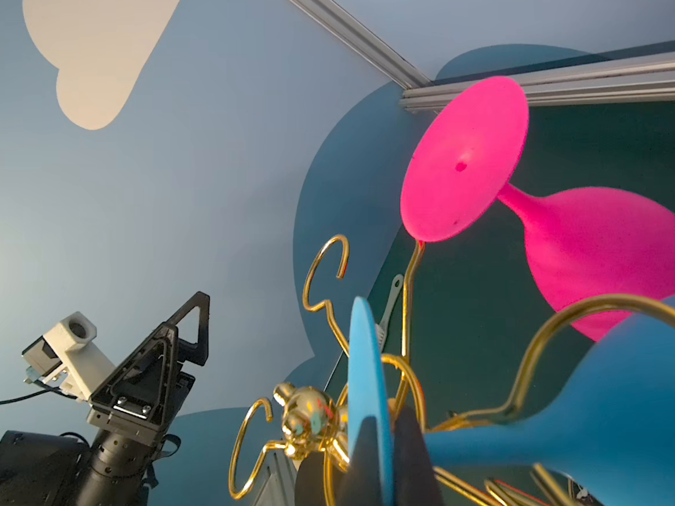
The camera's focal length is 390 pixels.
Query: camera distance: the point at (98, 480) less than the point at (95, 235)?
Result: Yes
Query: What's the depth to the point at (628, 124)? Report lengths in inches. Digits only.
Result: 16.2
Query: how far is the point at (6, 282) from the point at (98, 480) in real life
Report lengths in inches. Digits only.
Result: 15.5
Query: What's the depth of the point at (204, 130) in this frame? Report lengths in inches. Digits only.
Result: 26.5
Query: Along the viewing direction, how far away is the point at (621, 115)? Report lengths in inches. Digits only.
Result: 16.7
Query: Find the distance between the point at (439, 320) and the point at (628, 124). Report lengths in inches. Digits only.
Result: 13.7
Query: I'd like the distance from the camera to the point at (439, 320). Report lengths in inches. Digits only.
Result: 23.4
